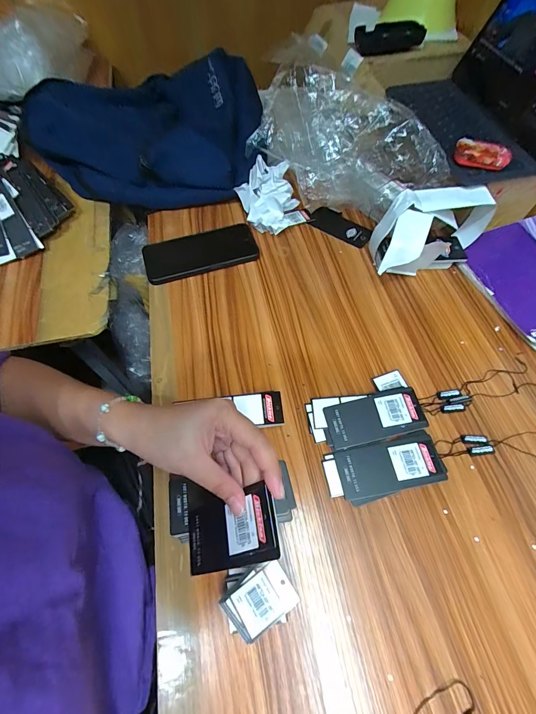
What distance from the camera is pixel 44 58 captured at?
652mm

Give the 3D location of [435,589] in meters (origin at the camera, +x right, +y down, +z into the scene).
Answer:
(0.152, 0.212, 0.299)

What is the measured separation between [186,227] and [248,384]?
1.174 feet

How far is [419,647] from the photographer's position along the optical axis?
27.9 cm

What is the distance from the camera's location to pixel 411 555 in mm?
312

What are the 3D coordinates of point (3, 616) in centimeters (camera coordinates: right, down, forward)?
(-15.5, 15.2, 19.2)

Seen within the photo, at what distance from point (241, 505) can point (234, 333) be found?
0.251m

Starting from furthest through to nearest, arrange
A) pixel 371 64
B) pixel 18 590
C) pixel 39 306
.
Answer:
1. pixel 371 64
2. pixel 39 306
3. pixel 18 590

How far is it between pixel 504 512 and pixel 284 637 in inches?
9.64

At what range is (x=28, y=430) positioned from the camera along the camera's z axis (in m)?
0.265

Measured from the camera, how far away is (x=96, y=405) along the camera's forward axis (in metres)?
0.274

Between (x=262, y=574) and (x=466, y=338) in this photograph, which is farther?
(x=466, y=338)

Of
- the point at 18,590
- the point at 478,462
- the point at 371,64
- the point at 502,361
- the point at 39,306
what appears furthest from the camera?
the point at 371,64

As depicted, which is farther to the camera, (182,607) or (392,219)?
(392,219)

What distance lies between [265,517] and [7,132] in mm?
777

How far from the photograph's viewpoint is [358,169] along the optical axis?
497 millimetres

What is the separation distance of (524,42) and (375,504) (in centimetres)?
67.3

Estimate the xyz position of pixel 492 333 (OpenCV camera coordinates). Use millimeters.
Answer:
(302, -31, 441)

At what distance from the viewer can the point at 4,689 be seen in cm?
17.6

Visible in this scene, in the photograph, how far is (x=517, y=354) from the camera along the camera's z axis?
16.70 inches

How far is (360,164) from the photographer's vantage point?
0.486 metres

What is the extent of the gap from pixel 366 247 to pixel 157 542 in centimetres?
49.3

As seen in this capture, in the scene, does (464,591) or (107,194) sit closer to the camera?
(464,591)
